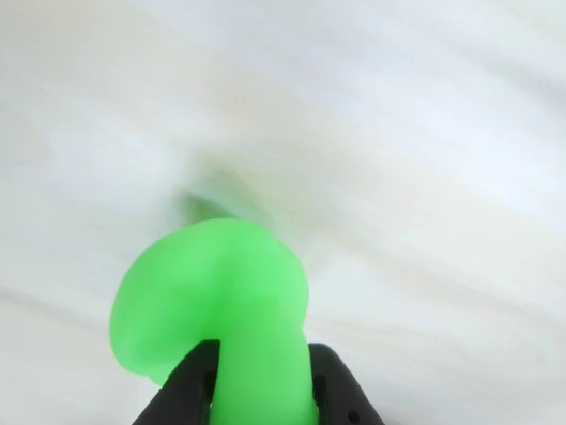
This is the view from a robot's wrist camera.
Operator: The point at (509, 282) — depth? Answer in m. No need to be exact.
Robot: 0.17
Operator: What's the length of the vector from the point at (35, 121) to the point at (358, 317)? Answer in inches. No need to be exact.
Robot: 6
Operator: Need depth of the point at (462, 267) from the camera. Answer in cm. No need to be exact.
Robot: 17
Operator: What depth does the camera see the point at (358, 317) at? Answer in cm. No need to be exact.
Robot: 17
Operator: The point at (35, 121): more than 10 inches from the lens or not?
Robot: nope
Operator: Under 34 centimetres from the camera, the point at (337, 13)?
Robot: yep
